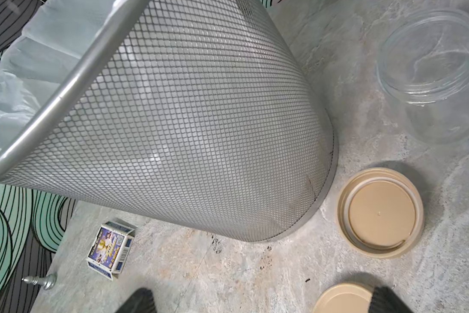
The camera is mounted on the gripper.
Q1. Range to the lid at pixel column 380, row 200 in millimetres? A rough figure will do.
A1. The distance between the lens and the lid at pixel column 380, row 200 is 299 mm.

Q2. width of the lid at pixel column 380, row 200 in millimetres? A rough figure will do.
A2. In reality, the lid at pixel column 380, row 200 is 81 mm wide.

